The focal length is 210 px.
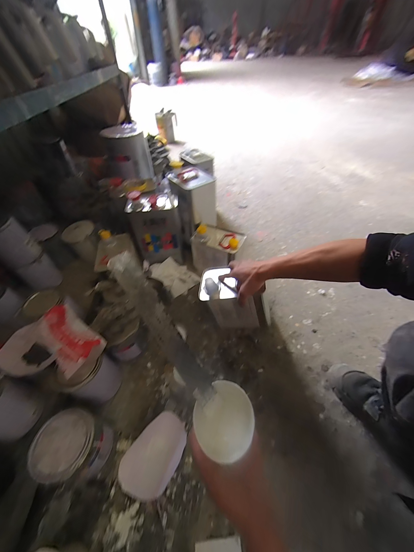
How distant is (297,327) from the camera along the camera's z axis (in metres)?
0.653

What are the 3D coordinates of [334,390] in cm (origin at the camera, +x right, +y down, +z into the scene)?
(32.6, 29.1, 52.8)

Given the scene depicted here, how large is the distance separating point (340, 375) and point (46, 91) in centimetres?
102.2

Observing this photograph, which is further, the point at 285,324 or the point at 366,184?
the point at 366,184

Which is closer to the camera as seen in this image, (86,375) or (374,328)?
(86,375)

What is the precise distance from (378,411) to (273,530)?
0.310 meters

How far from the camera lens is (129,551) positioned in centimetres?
37.2

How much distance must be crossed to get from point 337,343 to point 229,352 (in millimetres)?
325

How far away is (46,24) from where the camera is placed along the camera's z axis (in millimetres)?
567

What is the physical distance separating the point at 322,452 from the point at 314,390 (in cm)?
12.5

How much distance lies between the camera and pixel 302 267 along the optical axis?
1.326ft

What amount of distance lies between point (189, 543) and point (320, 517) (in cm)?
24.5

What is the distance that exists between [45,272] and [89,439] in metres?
0.533

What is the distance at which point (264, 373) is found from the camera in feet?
1.850

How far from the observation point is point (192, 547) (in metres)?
0.367

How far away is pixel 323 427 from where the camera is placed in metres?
0.483

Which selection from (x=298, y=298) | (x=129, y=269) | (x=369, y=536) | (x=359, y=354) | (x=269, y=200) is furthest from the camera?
(x=269, y=200)

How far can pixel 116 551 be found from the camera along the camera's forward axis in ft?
1.225

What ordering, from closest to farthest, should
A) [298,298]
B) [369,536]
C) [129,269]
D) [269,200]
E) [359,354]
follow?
[129,269]
[369,536]
[359,354]
[298,298]
[269,200]

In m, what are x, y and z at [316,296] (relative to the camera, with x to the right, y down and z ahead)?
(0.381, 0.072, 0.723)

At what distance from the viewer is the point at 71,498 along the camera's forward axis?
41.4cm

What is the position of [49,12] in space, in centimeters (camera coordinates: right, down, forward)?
(-41.9, -70.0, 55.1)

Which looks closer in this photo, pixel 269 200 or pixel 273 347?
pixel 273 347
